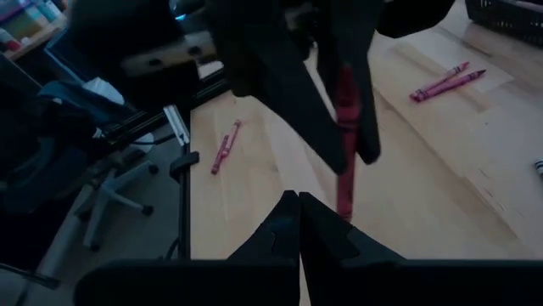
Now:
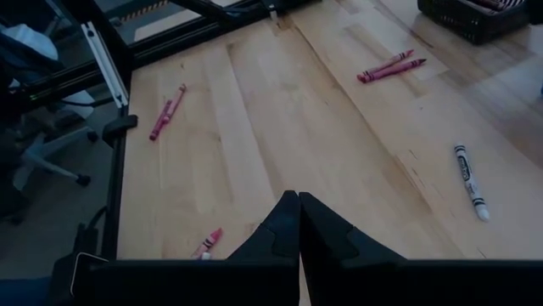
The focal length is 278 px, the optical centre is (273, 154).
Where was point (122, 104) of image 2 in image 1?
[184, 142]
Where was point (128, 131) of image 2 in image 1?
[191, 167]
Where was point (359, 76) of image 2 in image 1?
[412, 96]
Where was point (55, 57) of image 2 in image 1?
[122, 102]
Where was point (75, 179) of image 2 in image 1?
[140, 210]
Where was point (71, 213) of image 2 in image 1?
[139, 241]
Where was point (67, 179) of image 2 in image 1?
[134, 210]
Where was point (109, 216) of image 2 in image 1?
[181, 247]
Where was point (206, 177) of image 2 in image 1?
[267, 207]
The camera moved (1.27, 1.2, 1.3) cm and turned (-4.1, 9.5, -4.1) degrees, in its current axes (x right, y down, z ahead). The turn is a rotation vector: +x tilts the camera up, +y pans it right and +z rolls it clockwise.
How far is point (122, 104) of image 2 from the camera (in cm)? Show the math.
Match in image 1: (184, 142)
Lens distortion: small
Without the rotation = (184, 142) rotated by (4.1, -9.5, 4.1) degrees = (131, 112)
Shift in x = 131 - 122 = 9 px, too small to triangulate
Depth by eye ≈ 49.3 cm
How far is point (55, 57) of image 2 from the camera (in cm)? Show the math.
Match in image 1: (122, 102)
Lens distortion: small
Without the rotation = (122, 102) rotated by (4.1, -9.5, 4.1) degrees = (58, 60)
Shift in x = 58 - 55 = 3 px, too small to triangulate
Depth by eye ≈ 154.0 cm
